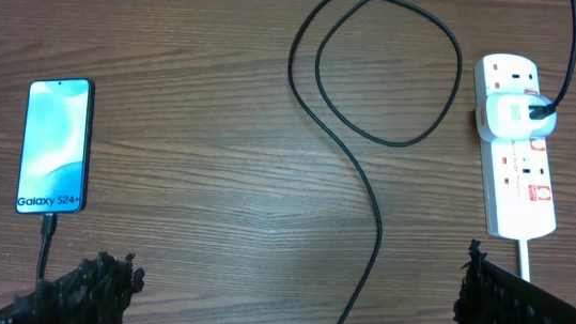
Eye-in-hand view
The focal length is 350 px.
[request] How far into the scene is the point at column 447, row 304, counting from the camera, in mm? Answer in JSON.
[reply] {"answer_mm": 371}
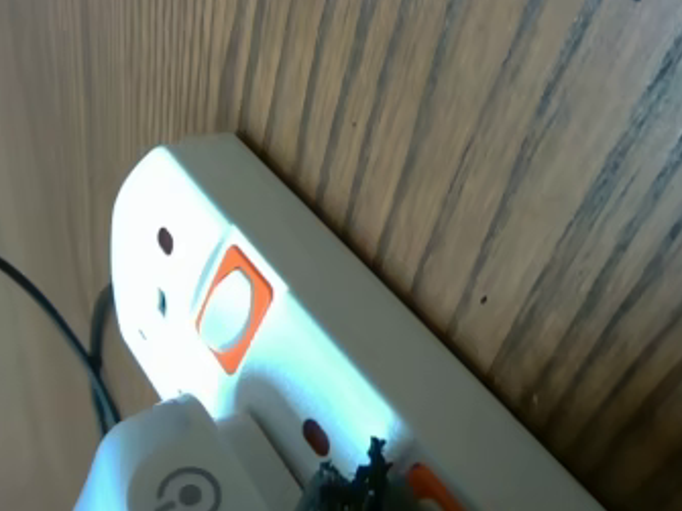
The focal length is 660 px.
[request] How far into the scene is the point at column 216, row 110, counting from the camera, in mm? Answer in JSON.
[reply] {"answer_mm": 159}
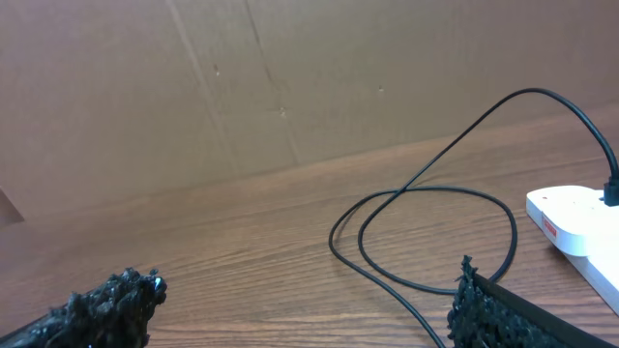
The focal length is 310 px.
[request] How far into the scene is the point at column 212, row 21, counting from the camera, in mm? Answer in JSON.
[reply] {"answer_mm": 567}
